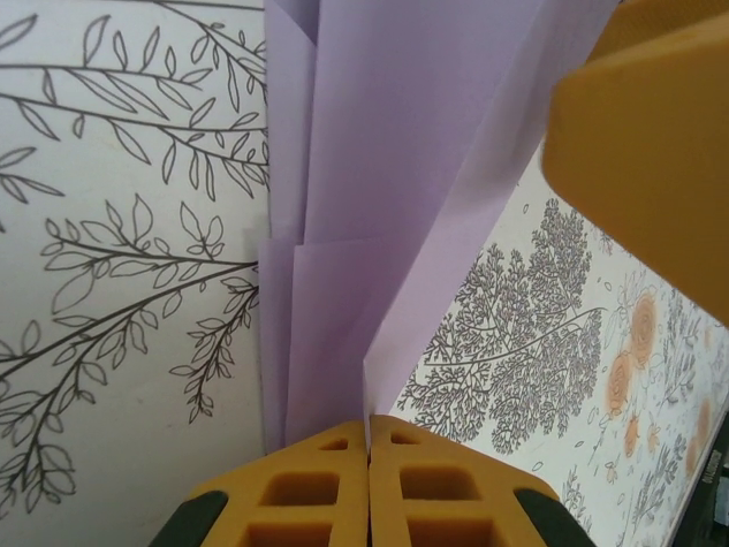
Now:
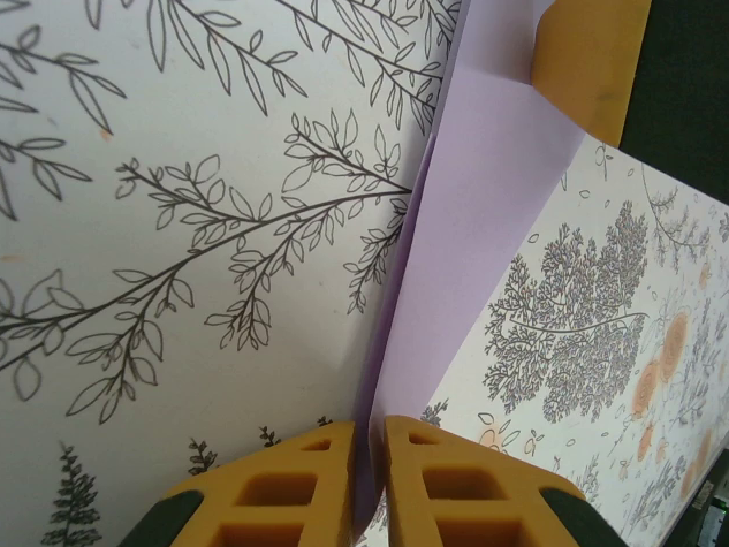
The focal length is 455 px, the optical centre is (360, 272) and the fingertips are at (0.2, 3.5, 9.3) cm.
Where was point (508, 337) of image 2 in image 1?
[427, 384]
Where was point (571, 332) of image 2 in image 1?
[511, 353]
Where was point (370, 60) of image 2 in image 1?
[151, 132]
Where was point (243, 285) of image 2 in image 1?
[18, 435]
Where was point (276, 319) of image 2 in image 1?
[81, 459]
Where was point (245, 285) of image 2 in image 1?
[22, 434]
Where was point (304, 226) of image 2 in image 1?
[98, 343]
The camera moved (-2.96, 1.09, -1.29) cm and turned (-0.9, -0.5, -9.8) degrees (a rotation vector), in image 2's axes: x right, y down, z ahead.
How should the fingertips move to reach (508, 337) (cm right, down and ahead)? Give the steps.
Match in image 1: (427, 384)
Lens distortion: small
Without the rotation = (427, 384) rotated by (0.9, 0.5, 9.8) degrees = (411, 387)
Parallax in x = 411 − 508 = -97 px
Pixels from centre = 411 − 360 = 51 px
Depth = (focal length × move right − pixels from centre × move ahead) ÷ parallax = (455 × (-2.96) − 51 × (-1.29)) ÷ (-97) = (-1346.8 − (-65.79)) ÷ (-97) = -1281.01 ÷ (-97) = 13.2 cm
Right of the camera = (x − centre x) × depth ÷ focal length = (508 − 360) × 13.2 ÷ 455 = 4.3 cm
Down from the camera = (y − centre y) × depth ÷ focal length = (337 − 272) × 13.2 ÷ 455 = 1.9 cm
Offset = (right, down, depth) − fingertips = (4.3, 1.9, 13.2) − (0.2, 3.5, 9.3) = (4.1, -1.6, 3.9) cm
Between the fingers? no
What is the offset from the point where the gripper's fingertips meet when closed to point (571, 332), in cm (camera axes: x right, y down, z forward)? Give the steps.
Match in image 1: (511, 353)
Lens distortion: small
Without the rotation = (511, 353) rotated by (0.9, 0.5, 9.8) degrees = (500, 371)
Parallax in x = 500 − 571 = -71 px
Pixels from centre = 500 − 360 = 140 px
Depth = (focal length × move right − pixels from centre × move ahead) ÷ parallax = (455 × (-2.96) − 140 × (-1.29)) ÷ (-71) = (-1346.8 − (-180.6)) ÷ (-71) = -1166.2 ÷ (-71) = 16.4 cm
Right of the camera = (x − centre x) × depth ÷ focal length = (571 − 360) × 16.4 ÷ 455 = 7.6 cm
Down from the camera = (y − centre y) × depth ÷ focal length = (332 − 272) × 16.4 ÷ 455 = 2.2 cm
Offset = (right, down, depth) − fingertips = (7.6, 2.2, 16.4) − (0.2, 3.5, 9.3) = (7.4, -1.3, 7.1) cm
Between the fingers? no
